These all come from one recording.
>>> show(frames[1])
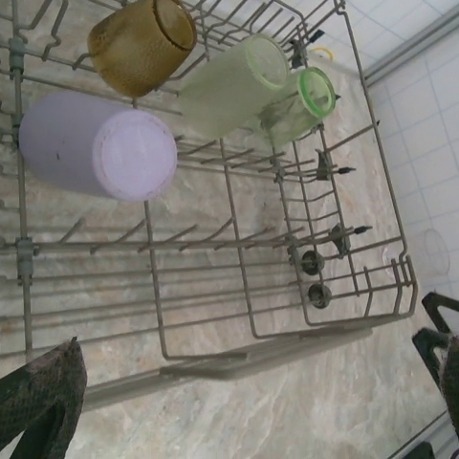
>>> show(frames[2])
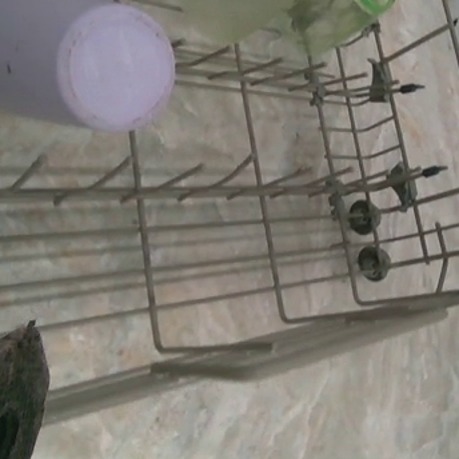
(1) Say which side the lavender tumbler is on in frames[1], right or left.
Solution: Left.
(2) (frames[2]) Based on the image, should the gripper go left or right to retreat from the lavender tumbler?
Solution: Right.
